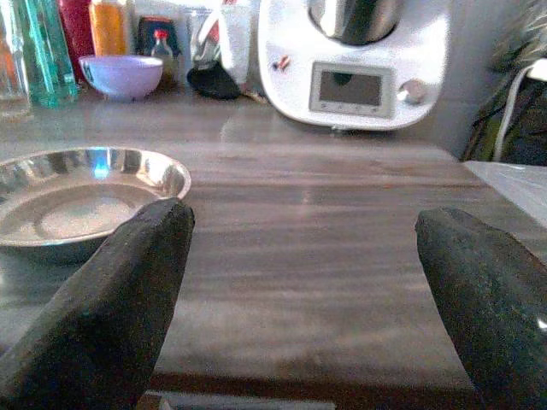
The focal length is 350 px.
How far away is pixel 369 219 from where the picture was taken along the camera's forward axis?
0.293 m

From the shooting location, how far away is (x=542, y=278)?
63 mm

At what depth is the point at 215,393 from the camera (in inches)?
6.10

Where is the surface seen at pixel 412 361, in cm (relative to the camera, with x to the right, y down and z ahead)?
(6.9, 8.1, 17.1)

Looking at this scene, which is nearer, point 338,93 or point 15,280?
point 15,280

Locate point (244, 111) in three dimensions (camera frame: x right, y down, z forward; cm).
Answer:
(-5.2, -15.6, 60.7)

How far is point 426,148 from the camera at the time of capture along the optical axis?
0.497m

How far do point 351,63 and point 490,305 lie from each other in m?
0.518

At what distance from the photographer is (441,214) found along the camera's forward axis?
92mm

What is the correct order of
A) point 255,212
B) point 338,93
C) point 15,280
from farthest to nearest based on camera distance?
point 338,93 > point 255,212 > point 15,280

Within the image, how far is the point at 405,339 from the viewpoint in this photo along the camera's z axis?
0.595 feet

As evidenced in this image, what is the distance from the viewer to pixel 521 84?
24.34 inches

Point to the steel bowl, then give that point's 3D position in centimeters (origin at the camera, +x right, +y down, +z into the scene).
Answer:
(76, 197), at (-15.8, -0.2, 27.5)

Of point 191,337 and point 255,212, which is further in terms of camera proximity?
point 255,212

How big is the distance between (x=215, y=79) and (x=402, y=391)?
0.634 meters

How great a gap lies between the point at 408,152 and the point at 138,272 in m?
0.461

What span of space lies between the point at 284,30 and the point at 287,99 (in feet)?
0.395

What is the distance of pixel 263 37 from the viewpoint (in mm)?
536
